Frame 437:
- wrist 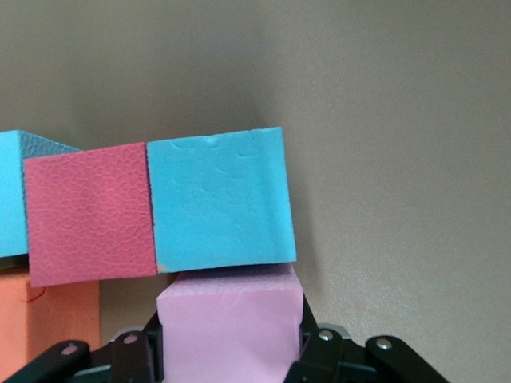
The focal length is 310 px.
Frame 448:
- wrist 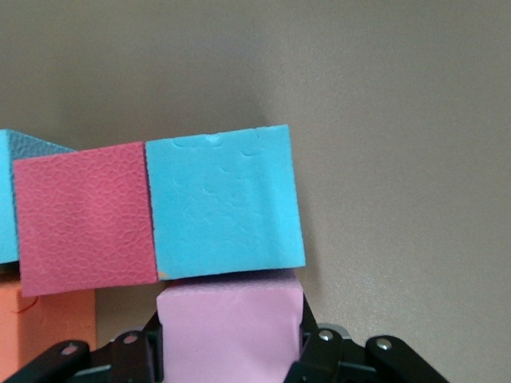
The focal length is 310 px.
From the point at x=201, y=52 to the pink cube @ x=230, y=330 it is 0.163 meters.
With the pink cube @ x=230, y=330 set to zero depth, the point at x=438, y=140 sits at 0.061 meters.
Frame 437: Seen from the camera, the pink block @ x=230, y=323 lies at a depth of 0.119 meters.
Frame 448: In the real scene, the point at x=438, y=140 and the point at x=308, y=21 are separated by 0.107 meters, point to point.
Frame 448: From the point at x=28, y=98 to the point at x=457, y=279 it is 0.288 meters.
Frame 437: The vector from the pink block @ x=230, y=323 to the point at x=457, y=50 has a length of 0.204 meters.
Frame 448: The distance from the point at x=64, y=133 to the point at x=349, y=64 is 0.184 meters.
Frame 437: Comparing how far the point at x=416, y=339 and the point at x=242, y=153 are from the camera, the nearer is the point at x=242, y=153.
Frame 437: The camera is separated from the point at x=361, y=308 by 0.181 meters.
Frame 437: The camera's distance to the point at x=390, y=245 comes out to 0.182 meters.
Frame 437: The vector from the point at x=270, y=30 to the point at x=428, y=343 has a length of 0.214 meters.
